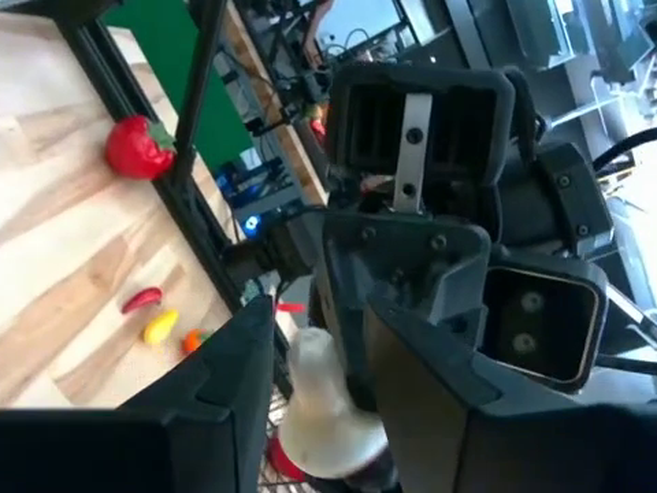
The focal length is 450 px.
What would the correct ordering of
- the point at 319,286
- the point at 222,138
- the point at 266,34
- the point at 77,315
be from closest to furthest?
the point at 319,286
the point at 77,315
the point at 222,138
the point at 266,34

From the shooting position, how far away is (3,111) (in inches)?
13.56

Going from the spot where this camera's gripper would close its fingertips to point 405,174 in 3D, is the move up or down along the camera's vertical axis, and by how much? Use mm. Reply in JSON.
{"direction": "up", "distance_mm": 45}

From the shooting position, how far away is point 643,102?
3.866 m

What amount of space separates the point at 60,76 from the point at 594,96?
14.587ft

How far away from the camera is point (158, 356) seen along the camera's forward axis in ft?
1.368

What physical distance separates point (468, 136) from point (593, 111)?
4519mm

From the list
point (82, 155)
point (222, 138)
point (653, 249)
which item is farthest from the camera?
point (653, 249)

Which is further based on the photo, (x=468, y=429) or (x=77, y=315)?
(x=77, y=315)

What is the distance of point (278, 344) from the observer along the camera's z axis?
66.1 centimetres

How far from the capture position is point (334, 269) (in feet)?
0.498

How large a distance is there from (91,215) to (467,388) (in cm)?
41.7

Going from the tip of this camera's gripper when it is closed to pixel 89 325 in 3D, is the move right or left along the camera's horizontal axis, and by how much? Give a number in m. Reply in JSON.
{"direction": "left", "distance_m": 0.197}

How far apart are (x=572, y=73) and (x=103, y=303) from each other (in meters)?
4.457

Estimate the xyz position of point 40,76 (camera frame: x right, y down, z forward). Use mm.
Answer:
(-282, -167, 406)

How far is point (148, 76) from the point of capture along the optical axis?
2.082 feet

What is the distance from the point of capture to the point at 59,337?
31.6 centimetres

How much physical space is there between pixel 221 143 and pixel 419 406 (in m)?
1.494

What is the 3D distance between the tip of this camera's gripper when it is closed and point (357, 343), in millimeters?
17

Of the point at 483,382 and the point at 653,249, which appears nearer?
the point at 483,382

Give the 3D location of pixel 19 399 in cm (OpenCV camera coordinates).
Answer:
(-20.0, 9.9, 26.9)

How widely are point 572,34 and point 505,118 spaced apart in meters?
4.474

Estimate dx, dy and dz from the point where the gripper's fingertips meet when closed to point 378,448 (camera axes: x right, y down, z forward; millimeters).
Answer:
(12, 31, 1)

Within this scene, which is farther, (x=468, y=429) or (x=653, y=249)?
(x=653, y=249)

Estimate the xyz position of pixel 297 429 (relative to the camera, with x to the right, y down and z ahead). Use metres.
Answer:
(-0.008, 0.046, 0.112)

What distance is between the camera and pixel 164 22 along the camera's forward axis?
138.0cm

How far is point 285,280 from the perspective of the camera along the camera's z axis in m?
0.571
